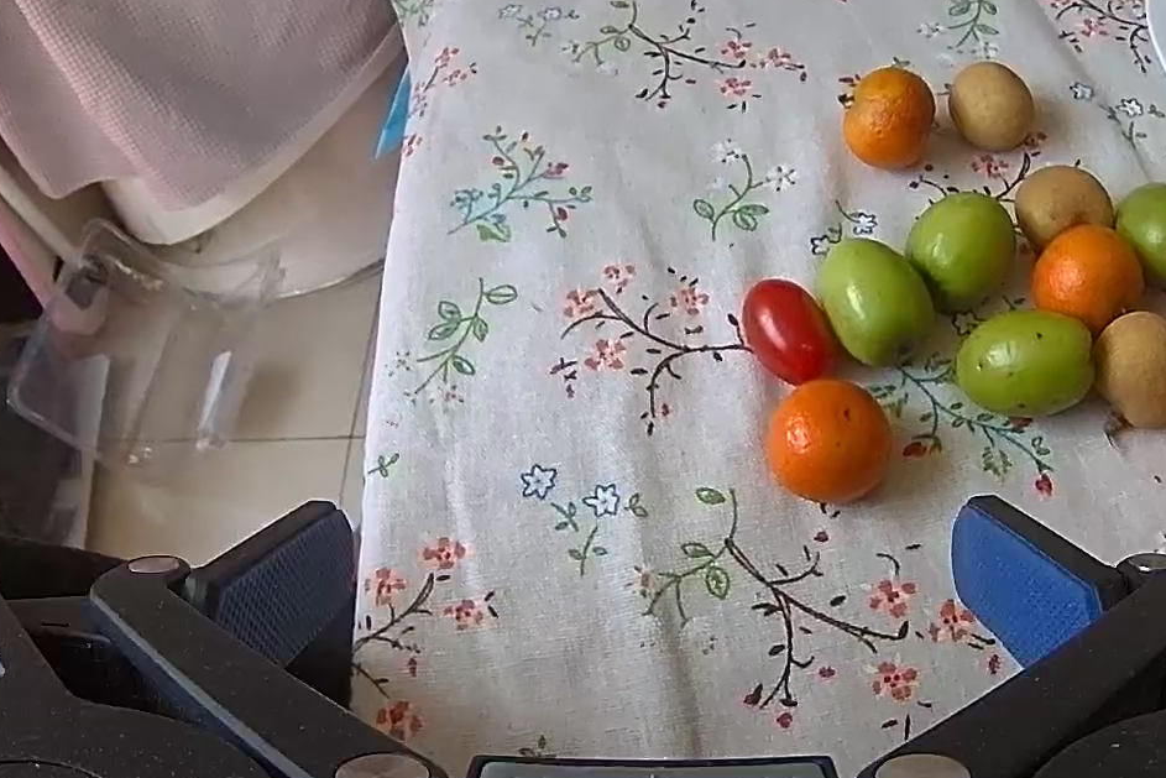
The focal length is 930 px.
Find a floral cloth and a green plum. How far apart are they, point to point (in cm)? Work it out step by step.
Floral cloth: at (643, 3), depth ≈ 34.6 cm
Green plum: at (877, 304), depth ≈ 22.8 cm
Gap in the image plane ≈ 12.9 cm
Depth gap = 34.6 − 22.8 = 11.8 cm
Distance = √(gap in the image plane² + depth gap²) = √(12.9² + 11.8²) = 17.5 cm
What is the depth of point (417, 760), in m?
0.063
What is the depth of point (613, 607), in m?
0.212
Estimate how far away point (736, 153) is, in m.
0.296
